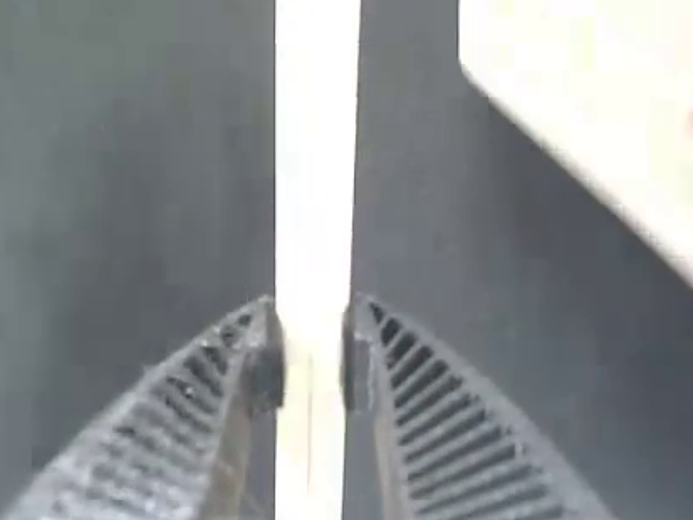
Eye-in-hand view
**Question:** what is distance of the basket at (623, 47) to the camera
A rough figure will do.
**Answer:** about 0.22 metres

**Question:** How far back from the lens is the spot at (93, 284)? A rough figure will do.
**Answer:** about 0.28 metres

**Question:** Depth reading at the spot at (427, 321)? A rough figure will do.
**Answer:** about 0.27 metres

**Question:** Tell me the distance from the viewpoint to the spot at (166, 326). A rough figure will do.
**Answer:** about 0.28 metres

